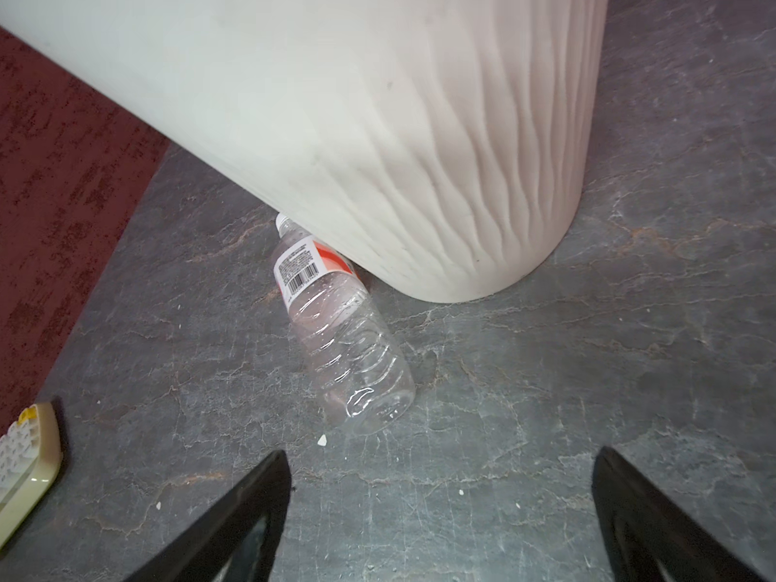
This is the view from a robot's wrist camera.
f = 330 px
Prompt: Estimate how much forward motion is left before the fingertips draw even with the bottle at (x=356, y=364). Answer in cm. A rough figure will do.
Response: 11 cm

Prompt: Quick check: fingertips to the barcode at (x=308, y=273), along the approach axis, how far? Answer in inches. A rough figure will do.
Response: 7 in

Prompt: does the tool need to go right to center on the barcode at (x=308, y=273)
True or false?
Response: false

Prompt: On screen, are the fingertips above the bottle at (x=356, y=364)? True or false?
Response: false

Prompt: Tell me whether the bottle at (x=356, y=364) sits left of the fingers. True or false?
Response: true

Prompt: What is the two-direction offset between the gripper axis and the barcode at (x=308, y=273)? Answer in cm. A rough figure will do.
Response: 10 cm to the left; 3 cm down

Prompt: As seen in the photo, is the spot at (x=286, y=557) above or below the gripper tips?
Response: below

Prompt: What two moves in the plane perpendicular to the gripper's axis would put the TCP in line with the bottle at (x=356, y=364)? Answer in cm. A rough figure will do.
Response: 5 cm to the left; 6 cm down

